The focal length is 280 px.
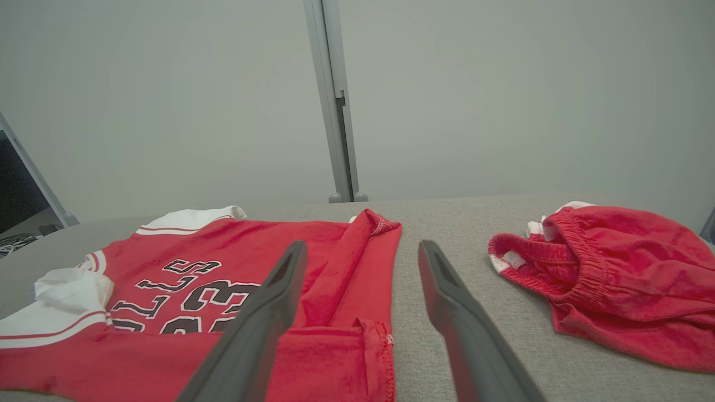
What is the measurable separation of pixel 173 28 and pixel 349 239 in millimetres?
720

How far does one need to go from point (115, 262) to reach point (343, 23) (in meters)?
0.61

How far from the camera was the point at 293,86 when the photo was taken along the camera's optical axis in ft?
2.20

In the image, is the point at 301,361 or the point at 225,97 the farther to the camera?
the point at 225,97

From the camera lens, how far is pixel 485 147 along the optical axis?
0.68 metres

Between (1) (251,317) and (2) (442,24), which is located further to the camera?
(2) (442,24)

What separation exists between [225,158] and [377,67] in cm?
48.2

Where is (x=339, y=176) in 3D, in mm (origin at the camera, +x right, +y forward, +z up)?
(-47, 780, 128)

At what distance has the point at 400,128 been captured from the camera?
686 mm

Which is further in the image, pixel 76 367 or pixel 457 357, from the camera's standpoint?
pixel 76 367

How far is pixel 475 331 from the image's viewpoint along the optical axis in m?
0.07

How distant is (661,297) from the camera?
18.3 cm

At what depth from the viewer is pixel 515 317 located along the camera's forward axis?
217 mm

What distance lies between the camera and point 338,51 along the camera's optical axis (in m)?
0.62

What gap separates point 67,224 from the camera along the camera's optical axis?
97.3 centimetres

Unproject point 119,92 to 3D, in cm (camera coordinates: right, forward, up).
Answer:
(-63.5, 72.2, 34.9)

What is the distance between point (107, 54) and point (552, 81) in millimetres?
1078

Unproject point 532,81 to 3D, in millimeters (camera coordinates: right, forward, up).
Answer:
(392, 598, 312)

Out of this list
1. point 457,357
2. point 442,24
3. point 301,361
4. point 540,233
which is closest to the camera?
point 457,357

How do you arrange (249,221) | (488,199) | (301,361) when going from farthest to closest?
(488,199), (249,221), (301,361)

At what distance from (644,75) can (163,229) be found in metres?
0.98

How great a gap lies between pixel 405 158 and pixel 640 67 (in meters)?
0.54

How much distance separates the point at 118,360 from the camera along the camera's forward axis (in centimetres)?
20.5
